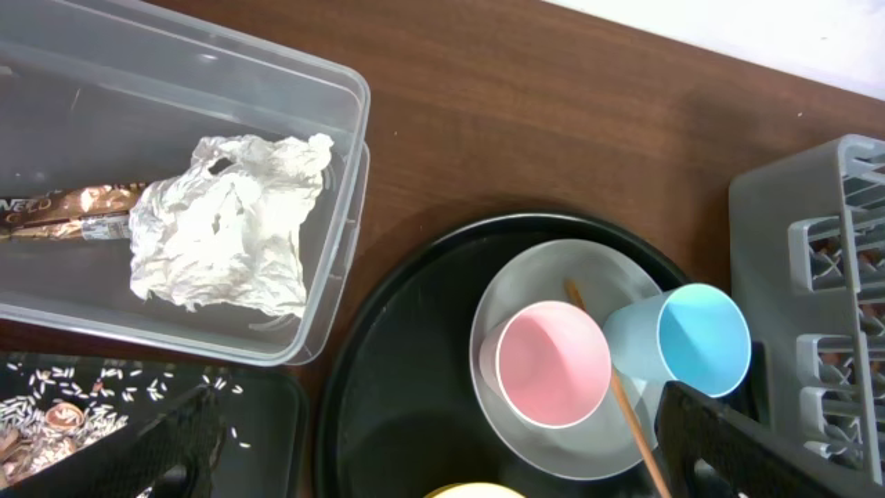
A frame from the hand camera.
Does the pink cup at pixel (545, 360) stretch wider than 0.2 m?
No.

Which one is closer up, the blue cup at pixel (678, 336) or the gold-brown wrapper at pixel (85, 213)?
The gold-brown wrapper is closest.

